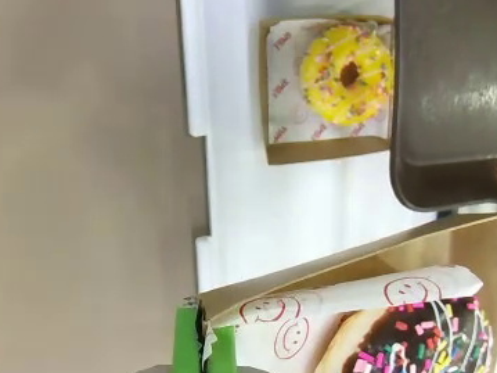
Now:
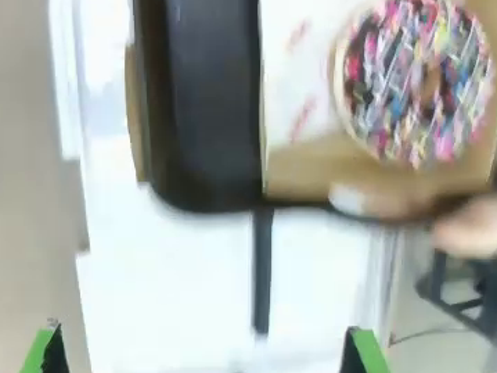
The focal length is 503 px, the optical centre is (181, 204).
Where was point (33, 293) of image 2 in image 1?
[141, 283]
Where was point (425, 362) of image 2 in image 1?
hidden
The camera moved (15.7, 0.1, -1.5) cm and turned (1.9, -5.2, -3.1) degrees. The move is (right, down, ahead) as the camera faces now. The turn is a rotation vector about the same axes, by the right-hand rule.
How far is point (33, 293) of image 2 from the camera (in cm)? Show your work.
Same point in image 1: (141, 283)
Lens distortion: too large to triangulate
Depth by eye ≈ 51.2 cm
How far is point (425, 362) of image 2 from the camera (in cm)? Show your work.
Same point in image 1: hidden, so can't triangulate
Depth by eye ≈ 62.4 cm
